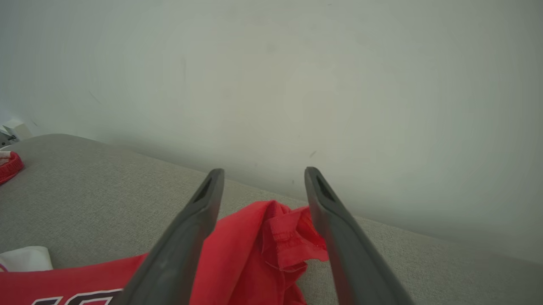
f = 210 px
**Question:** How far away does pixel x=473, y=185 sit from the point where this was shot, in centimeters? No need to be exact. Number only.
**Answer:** 33

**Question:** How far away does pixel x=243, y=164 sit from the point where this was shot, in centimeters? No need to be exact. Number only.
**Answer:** 41

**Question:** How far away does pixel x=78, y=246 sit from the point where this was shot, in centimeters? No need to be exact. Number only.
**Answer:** 20

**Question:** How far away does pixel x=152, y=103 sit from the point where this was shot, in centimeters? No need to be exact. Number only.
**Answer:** 37

